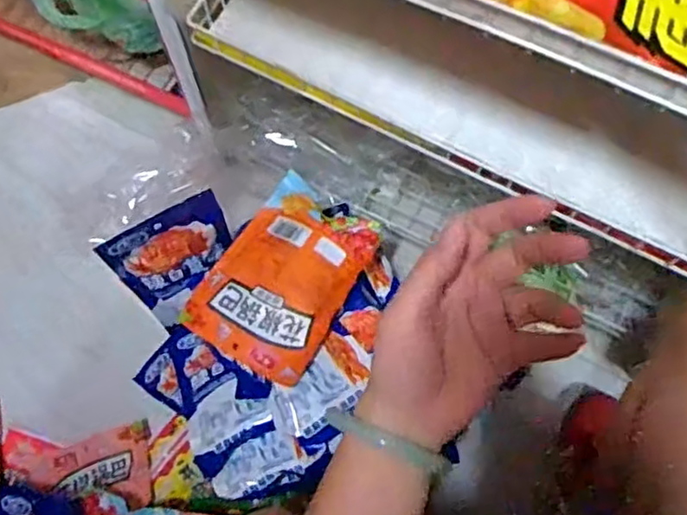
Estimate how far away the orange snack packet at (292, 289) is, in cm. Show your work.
Edges: (359, 218), (260, 376)
Actual span ≈ 21.1 cm
Span in the image = sqrt((359 - 260)^2 + (376 - 218)^2) = 186 px
Focal length ≈ 670 px
Depth = focal length * actual span / span in the image = 670 * 21.1 / 186 = 76.0 cm
